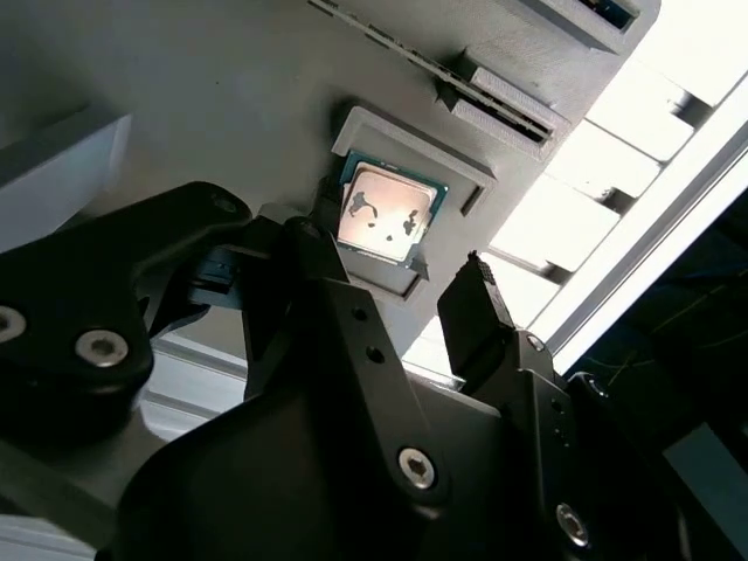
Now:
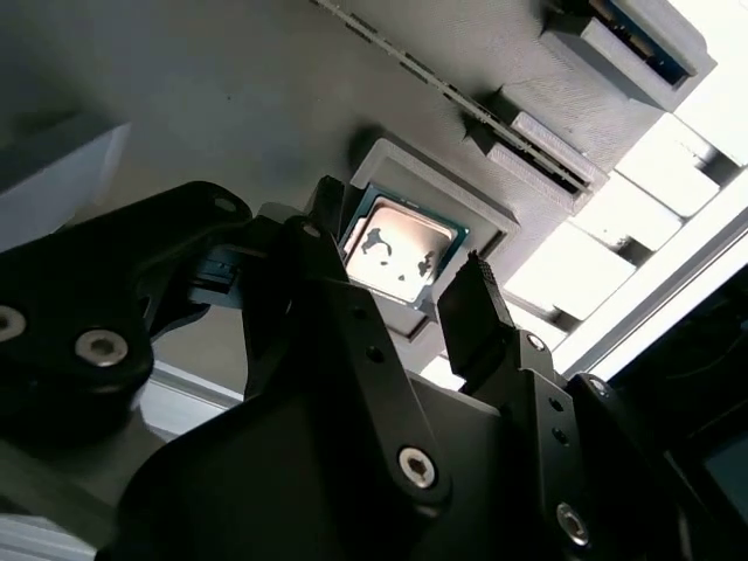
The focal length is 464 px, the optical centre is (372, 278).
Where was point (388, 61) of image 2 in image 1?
[353, 33]
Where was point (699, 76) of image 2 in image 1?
[645, 18]
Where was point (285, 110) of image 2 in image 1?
[268, 89]
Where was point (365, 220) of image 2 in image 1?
[349, 185]
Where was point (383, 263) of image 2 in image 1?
[371, 225]
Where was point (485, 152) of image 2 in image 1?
[450, 110]
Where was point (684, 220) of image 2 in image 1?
[662, 165]
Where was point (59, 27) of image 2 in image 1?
[60, 32]
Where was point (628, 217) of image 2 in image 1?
[607, 166]
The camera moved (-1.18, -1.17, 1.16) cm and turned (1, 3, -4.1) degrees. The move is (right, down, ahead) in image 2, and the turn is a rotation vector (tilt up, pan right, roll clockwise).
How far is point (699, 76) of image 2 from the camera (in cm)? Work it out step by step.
Same point in image 1: (645, 18)
Lens distortion: small
Corrected for the turn = (645, 18) rotated by (-1, -3, 4.1) degrees = (628, 54)
Parallax in x = 628 − 699 = -71 px
Pixels from centre = 628 − 372 = 256 px
Depth = (focal length × move right − pixels from centre × move ahead) / parallax = (464 × (-1.18) − 256 × 1.16) / (-71) = (-547.52 − 296.96) / (-71) = -844.48 / (-71) = 11.9 cm
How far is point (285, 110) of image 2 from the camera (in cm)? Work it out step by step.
Same point in image 1: (268, 89)
Lens distortion: small
Corrected for the turn = (268, 89) rotated by (-1, -3, 4.1) degrees = (257, 88)
Parallax in x = 257 − 285 = -28 px
Pixels from centre = 257 − 372 = -115 px
Depth = (focal length × move right − pixels from centre × move ahead) / parallax = (464 × (-1.18) − (-115) × 1.16) / (-28) = (-547.52 − (-133.4)) / (-28) = -414.12 / (-28) = 14.8 cm
